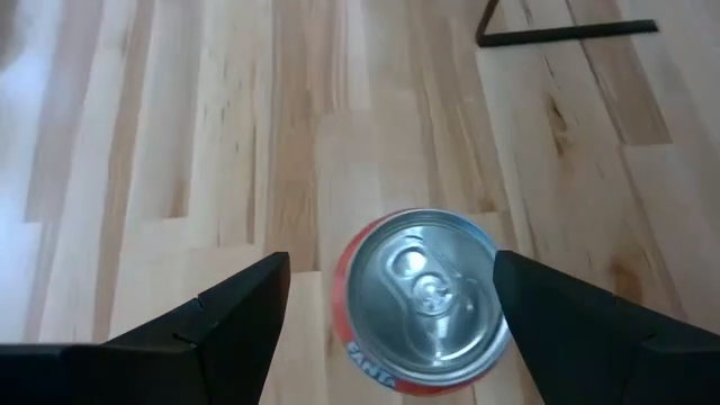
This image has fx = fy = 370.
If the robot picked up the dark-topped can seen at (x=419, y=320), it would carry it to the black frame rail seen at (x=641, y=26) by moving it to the right in the frame.
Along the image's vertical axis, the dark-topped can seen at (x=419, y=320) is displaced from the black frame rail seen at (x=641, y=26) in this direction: down.
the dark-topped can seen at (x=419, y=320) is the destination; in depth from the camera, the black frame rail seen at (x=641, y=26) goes closer
